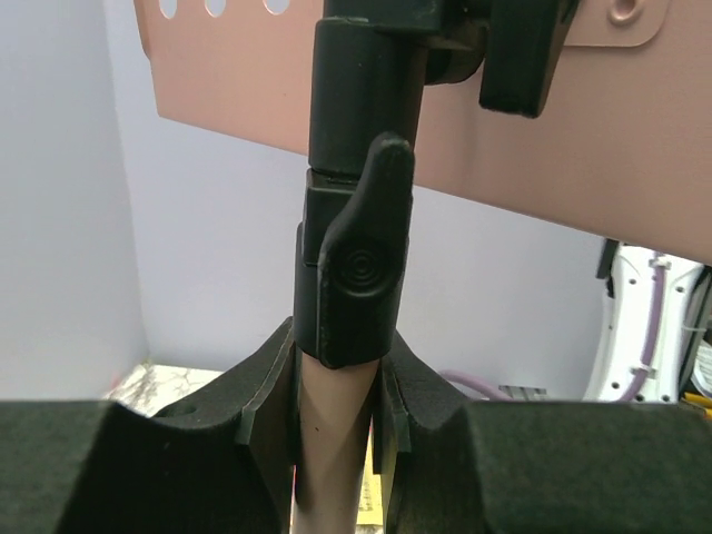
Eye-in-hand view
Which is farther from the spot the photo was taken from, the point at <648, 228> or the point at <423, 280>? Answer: the point at <423, 280>
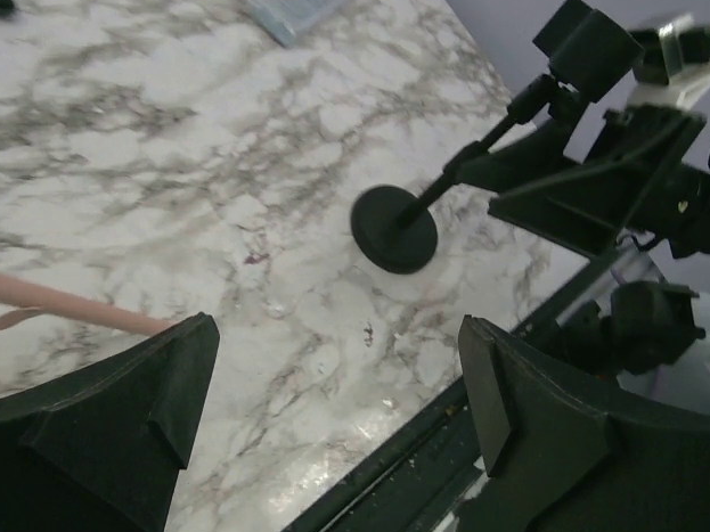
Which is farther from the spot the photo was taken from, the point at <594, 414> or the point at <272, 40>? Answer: the point at <272, 40>
